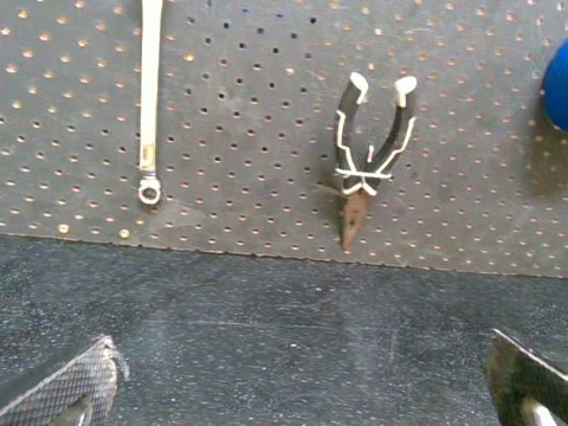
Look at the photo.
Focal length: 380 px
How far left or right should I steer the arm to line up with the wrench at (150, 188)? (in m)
left by 0.133
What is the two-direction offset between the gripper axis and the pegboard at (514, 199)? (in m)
right by 0.206; down by 0.075
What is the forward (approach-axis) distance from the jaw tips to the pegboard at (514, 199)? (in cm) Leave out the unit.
27.0
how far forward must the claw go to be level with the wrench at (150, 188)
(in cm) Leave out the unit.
24.0
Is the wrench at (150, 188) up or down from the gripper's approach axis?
down
